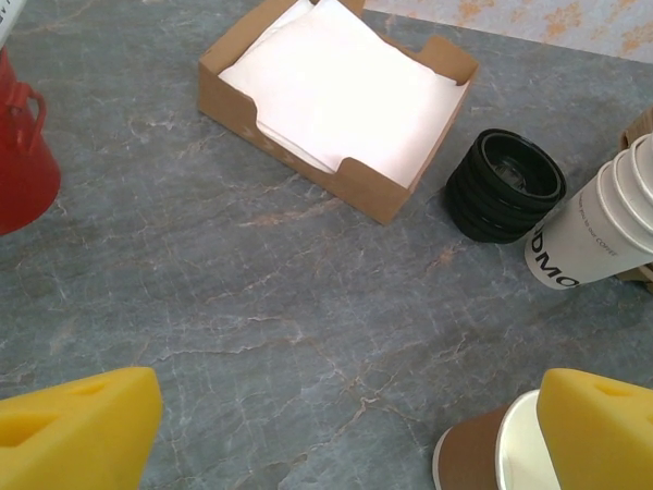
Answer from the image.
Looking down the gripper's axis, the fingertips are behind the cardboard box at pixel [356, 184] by 276 mm.
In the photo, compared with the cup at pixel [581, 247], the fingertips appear lower.
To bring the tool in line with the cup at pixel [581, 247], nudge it right.
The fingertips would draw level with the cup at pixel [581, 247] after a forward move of 244 mm.
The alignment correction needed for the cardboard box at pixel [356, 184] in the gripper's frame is 6 mm right and 52 mm down.
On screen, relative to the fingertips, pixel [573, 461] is lower.
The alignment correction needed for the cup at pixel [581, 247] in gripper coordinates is 192 mm right and 95 mm down.
